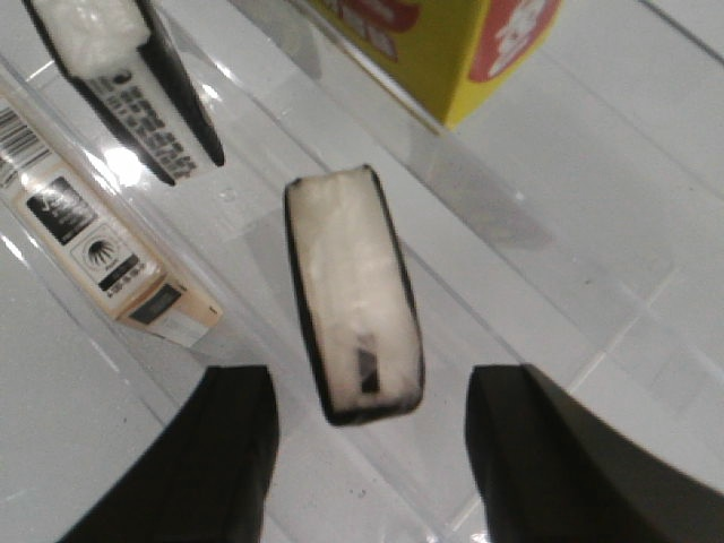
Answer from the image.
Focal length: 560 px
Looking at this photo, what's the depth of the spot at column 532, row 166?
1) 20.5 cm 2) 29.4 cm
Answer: 2) 29.4 cm
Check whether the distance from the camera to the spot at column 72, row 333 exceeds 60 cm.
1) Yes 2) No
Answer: 2) No
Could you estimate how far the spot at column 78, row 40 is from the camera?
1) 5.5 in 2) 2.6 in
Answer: 1) 5.5 in
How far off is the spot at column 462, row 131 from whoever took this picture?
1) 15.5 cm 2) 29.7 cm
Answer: 2) 29.7 cm
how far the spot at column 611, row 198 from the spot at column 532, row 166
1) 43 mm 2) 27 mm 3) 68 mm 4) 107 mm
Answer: 1) 43 mm
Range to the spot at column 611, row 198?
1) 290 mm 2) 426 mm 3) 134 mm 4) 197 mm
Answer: 1) 290 mm
